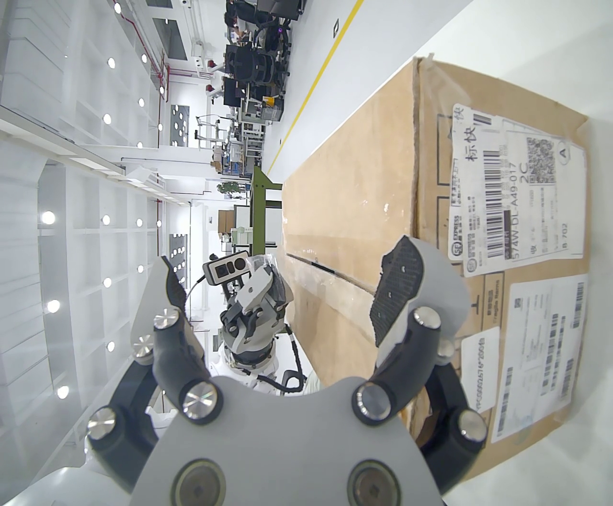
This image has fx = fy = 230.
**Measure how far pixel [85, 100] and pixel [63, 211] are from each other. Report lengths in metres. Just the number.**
1.99

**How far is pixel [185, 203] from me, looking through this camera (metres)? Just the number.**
6.20

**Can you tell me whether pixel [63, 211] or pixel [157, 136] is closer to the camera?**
pixel [63, 211]

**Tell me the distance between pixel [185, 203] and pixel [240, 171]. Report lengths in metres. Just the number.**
2.12

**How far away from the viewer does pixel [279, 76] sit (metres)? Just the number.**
3.29

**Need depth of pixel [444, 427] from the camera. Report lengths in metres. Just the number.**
0.06

